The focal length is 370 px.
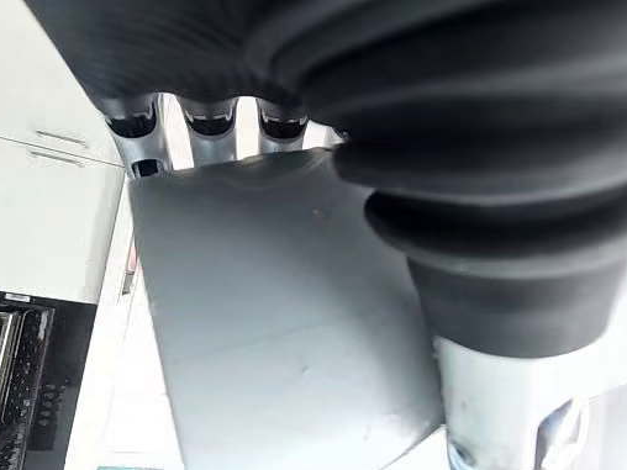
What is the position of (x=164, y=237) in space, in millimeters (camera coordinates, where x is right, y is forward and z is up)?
(-36, 88, -1)

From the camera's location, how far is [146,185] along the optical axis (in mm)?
97

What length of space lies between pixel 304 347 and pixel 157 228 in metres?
0.045

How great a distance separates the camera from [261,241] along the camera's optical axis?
0.089 m

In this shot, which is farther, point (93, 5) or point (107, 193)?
point (107, 193)

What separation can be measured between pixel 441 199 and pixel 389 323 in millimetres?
41

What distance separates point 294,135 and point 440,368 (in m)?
0.097

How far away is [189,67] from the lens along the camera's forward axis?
7.9cm

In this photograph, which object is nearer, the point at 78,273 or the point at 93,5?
the point at 93,5

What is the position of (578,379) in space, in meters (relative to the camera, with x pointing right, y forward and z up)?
(0.048, 0.070, -0.026)

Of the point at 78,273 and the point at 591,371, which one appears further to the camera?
the point at 78,273

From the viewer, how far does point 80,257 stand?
1024mm

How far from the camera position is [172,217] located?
9.1 cm

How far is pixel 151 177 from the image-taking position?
99 millimetres

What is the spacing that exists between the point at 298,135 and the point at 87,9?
0.089m

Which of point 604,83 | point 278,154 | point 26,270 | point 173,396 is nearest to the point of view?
point 604,83

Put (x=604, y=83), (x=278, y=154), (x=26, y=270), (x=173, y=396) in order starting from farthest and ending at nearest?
(x=26, y=270) > (x=278, y=154) > (x=173, y=396) > (x=604, y=83)

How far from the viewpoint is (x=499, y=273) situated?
55 millimetres

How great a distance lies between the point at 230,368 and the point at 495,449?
0.185 ft

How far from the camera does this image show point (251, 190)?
0.096 meters

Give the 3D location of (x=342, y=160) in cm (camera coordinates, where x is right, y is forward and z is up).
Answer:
(0.5, 6.5, 1.3)

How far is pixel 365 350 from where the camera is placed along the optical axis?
0.082 metres
